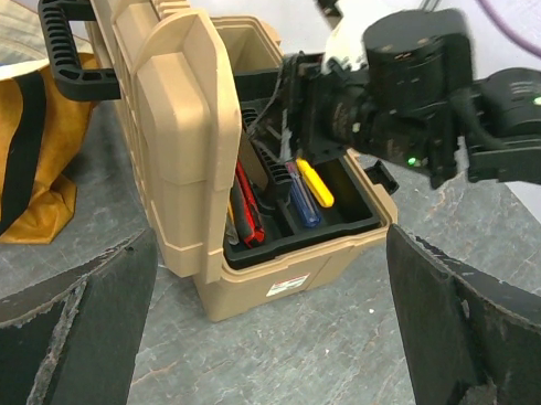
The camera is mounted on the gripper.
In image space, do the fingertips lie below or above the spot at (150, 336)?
In the photo, the fingertips are above the spot at (150, 336).
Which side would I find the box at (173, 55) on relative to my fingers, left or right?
That's left.
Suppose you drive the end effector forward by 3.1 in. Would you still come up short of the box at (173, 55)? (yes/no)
Yes
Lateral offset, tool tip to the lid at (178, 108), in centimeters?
Just about 5.1 cm left.
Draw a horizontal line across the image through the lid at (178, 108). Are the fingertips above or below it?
The fingertips appear below the lid at (178, 108) in the image.
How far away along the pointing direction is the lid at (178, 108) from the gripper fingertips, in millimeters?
Still 99 mm.
